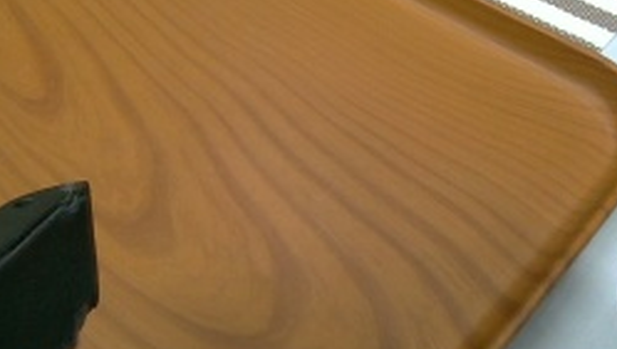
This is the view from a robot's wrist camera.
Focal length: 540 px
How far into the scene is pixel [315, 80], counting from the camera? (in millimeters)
It's about 200mm away.

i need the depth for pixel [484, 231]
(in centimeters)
The depth is 15.9cm.

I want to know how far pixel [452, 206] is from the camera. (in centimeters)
It's roughly 16.5cm from the lens.

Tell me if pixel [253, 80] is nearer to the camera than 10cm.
No.

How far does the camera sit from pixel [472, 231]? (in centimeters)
Roughly 16.0cm from the viewpoint.

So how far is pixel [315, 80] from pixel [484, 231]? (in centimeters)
Looks like 8.2cm.

